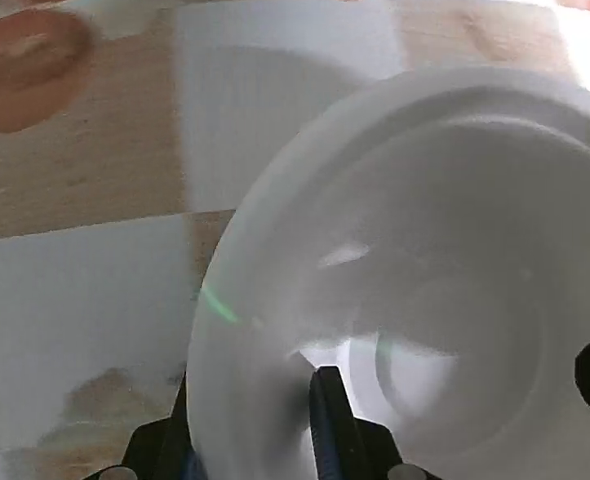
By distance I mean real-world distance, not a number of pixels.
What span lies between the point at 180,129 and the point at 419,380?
96 mm

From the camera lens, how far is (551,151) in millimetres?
113

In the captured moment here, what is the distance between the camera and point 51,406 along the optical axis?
13.0 centimetres

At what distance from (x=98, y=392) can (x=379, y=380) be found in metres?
0.079

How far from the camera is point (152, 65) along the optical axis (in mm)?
138

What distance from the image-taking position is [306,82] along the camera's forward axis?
142 mm

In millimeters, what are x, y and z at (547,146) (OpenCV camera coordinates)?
(63, -23, 112)

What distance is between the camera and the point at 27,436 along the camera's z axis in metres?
0.128

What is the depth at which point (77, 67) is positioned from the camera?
13.6 cm

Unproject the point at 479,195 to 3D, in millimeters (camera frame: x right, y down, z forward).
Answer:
(46, -11, 121)

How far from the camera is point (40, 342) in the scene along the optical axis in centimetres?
13.1

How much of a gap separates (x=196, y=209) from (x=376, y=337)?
2.35 inches

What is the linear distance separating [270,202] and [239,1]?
0.078 meters

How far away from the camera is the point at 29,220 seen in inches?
5.21

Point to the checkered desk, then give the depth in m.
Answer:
[77,158], 0.135 m
